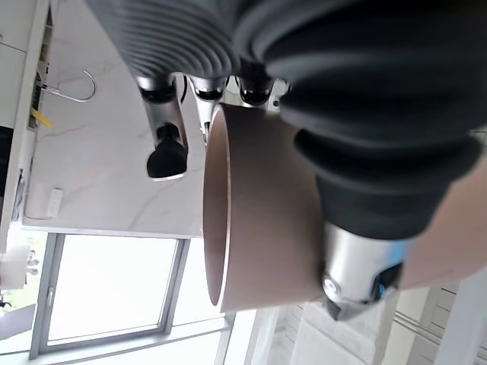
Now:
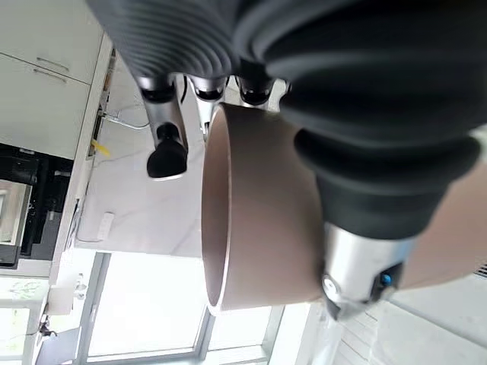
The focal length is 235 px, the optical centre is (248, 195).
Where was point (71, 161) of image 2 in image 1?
[11, 130]
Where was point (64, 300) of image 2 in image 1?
[16, 274]
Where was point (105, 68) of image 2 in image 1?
[40, 37]
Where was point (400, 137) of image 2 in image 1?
on the gripper
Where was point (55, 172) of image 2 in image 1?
out of view
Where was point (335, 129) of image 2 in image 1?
on the gripper
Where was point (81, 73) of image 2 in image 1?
[18, 42]
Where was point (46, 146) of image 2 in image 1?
out of view
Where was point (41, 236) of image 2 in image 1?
out of view
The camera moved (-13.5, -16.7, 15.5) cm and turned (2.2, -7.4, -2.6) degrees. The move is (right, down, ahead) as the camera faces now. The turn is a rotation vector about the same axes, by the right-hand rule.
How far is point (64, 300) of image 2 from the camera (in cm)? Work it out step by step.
Same point in image 1: (16, 274)
Lens distortion: small
Without the rotation = (16, 274) rotated by (-2.2, 7.4, 2.6) degrees = (64, 266)
Parallax in y = 266 - 300 = -34 px
Pixels from centre = 266 - 195 = 71 px
Depth = (focal length · move down - pixels from centre · move ahead) / parallax = (235 · (-16.7) - 71 · 15.5) / (-34) = (-3924.5 - 1100.5) / (-34) = -5025 / (-34) = 147.8 cm
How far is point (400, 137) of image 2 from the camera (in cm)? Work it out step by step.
Same point in image 1: it moves with the camera, so can't triangulate
Depth by eye ≈ 4.8 cm
